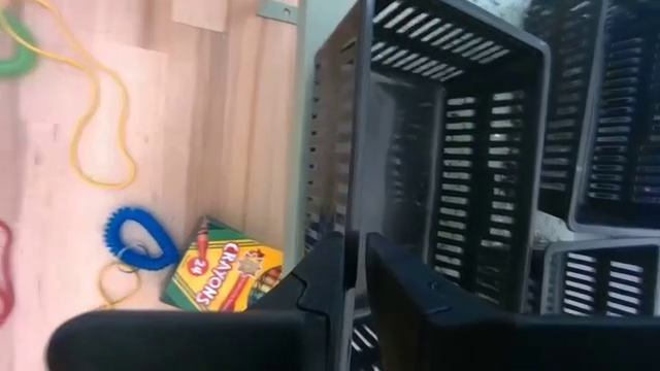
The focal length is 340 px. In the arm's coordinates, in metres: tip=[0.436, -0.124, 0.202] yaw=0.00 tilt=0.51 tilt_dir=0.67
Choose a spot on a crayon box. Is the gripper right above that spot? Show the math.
Crayon box: pixel (228, 269)
Going straight down, the gripper lands at: (306, 222)
Gap right in the image ~ -0.019 m
Gap up in the image ~ -0.058 m
Image right, in the arm's axes = (cos(yaw), sin(yaw)) = (cos(0.00), sin(0.00)) = (1.000, 0.000)
Image up, in the arm's axes = (-sin(yaw), cos(yaw)) = (0.000, 1.000)
Move = gap right * image right + gap up * image up = -0.019 * (1.000, 0.000) + (-0.058) * (0.000, 1.000) = (-0.019, -0.058) m
Goal = tip + move = (0.436, -0.124) + (-0.019, -0.058) = (0.417, -0.182) m
Distance to move = sqrt((-0.019)**2 + (-0.058)**2) = 0.061 m
Lined up (within 0.02 m)? 0.061 >= 0.02, so no
